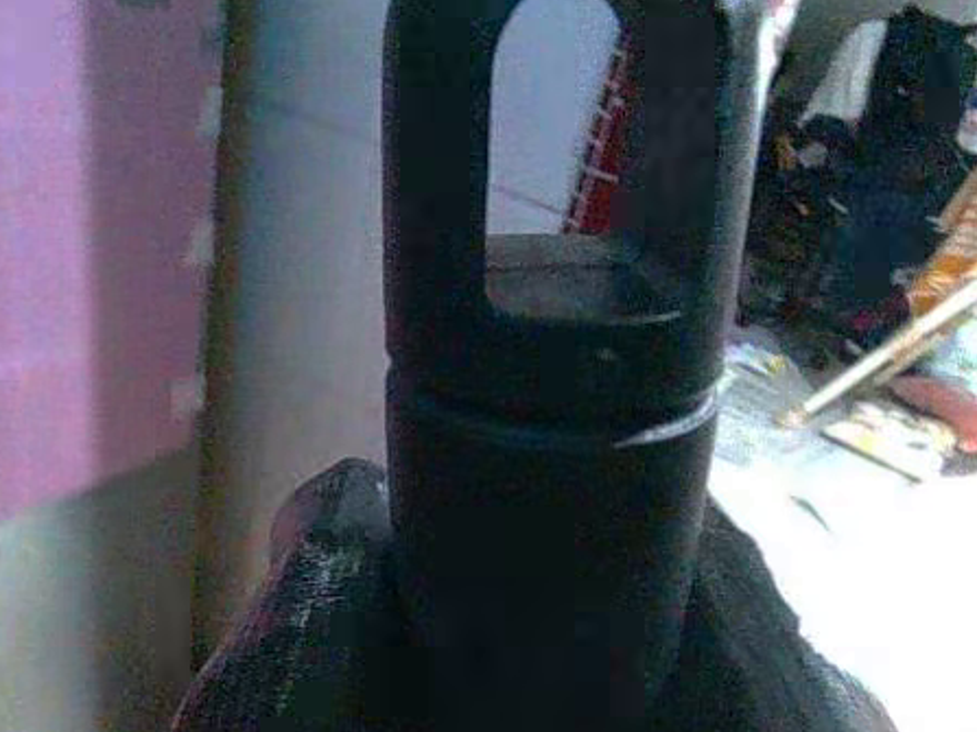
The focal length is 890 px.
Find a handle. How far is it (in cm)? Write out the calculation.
Pixel: (650, 346)
Edge pixels: (387, 184), (748, 184)
Size in the image = 748 − 387 = 361 px
Real size ≈ 2.4 cm
Depth = focal length × real size ÷ size in the image = 890 × 2.4 ÷ 361 = 5.9 cm
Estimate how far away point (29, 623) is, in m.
0.77
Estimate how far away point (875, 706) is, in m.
0.06
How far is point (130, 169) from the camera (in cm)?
65.2
